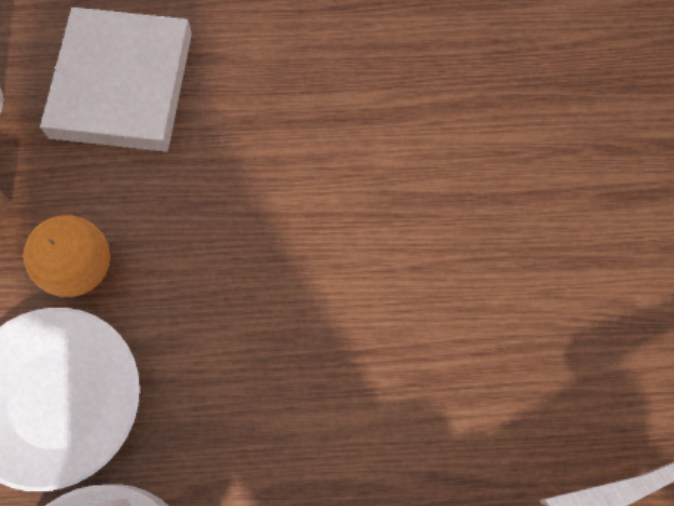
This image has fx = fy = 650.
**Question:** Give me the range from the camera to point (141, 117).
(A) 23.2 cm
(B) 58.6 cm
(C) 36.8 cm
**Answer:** (B)

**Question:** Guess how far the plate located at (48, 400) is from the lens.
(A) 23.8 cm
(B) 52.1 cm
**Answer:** (B)

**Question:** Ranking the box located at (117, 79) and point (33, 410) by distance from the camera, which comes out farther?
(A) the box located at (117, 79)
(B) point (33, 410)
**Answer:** (A)

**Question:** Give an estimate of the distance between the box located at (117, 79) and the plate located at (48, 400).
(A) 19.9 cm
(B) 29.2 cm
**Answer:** (B)

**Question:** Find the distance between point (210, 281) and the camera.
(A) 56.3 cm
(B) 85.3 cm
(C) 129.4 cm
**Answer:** (A)

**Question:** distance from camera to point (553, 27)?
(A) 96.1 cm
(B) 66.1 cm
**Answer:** (B)

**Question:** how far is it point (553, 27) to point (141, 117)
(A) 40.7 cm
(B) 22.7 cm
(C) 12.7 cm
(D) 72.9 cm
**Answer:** (A)

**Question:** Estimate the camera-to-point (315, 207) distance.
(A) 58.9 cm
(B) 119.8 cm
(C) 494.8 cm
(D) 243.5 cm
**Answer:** (A)

